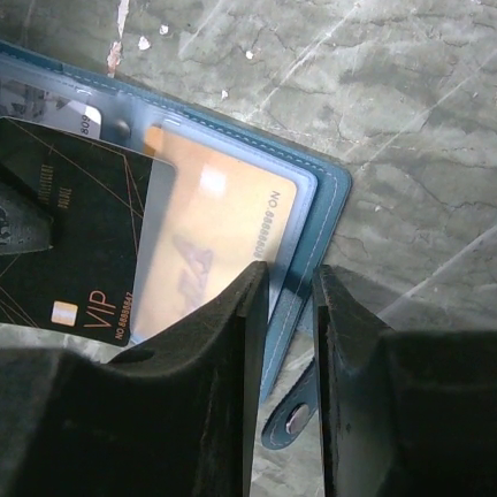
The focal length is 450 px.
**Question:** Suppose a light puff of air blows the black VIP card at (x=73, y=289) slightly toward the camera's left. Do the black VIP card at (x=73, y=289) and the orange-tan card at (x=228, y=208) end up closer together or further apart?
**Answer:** further apart

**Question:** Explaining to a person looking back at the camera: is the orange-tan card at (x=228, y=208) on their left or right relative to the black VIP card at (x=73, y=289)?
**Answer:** left

